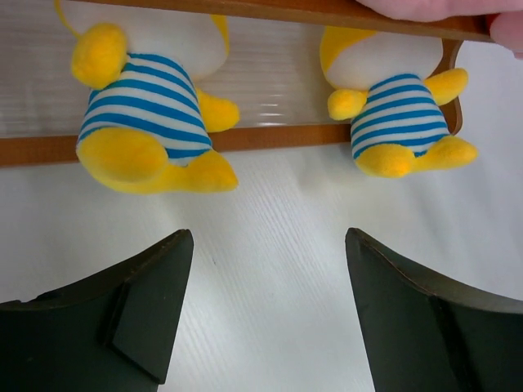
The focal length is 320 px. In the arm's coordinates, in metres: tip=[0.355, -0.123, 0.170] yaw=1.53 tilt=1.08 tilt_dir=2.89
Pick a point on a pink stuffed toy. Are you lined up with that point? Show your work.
Pink stuffed toy: pixel (503, 14)
Where the gripper would land, going straight down: (208, 243)
Offset right in the picture ≈ 0.143 m
Offset up in the picture ≈ 0.137 m
Picture right, in the arm's axes = (cos(yaw), sin(yaw)) = (cos(1.53), sin(1.53)) = (0.041, 0.999)
Picture up, in the arm's axes = (-sin(yaw), cos(yaw)) = (-0.999, 0.041)
Move = offset right * picture right + offset up * picture up = 0.143 * (0.041, 0.999) + 0.137 * (-0.999, 0.041) = (-0.131, 0.148) m
New position = tip + move = (0.355, -0.123) + (-0.131, 0.148) = (0.224, 0.025) m
Distance to move = sqrt((-0.131)^2 + 0.148^2) = 0.198 m
Lined up (within 0.02 m)? 0.198 >= 0.02, so no
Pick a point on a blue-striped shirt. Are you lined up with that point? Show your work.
Blue-striped shirt: pixel (153, 100)
Where the gripper would land, going straight down: (208, 243)
Offset right in the picture ≈ -0.054 m
Offset up in the picture ≈ 0.083 m
Picture right, in the arm's axes = (cos(yaw), sin(yaw)) = (cos(1.53), sin(1.53)) = (0.041, 0.999)
Picture up, in the arm's axes = (-sin(yaw), cos(yaw)) = (-0.999, 0.041)
Move = offset right * picture right + offset up * picture up = -0.054 * (0.041, 0.999) + 0.083 * (-0.999, 0.041) = (-0.085, -0.051) m
New position = tip + move = (0.355, -0.123) + (-0.085, -0.051) = (0.270, -0.174) m
Distance to move = sqrt((-0.085)^2 + (-0.051)^2) = 0.099 m
Lined up (within 0.02 m)? 0.099 >= 0.02, so no
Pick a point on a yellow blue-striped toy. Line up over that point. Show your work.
Yellow blue-striped toy: pixel (378, 73)
Where the gripper would land, going straight down: (208, 243)
Offset right in the picture ≈ 0.131 m
Offset up in the picture ≈ 0.149 m
Picture right, in the arm's axes = (cos(yaw), sin(yaw)) = (cos(1.53), sin(1.53)) = (0.041, 0.999)
Picture up, in the arm's axes = (-sin(yaw), cos(yaw)) = (-0.999, 0.041)
Move = offset right * picture right + offset up * picture up = 0.131 * (0.041, 0.999) + 0.149 * (-0.999, 0.041) = (-0.143, 0.137) m
New position = tip + move = (0.355, -0.123) + (-0.143, 0.137) = (0.212, 0.014) m
Distance to move = sqrt((-0.143)^2 + 0.137^2) = 0.198 m
Lined up already (within 0.02 m)? 0.198 >= 0.02, so no
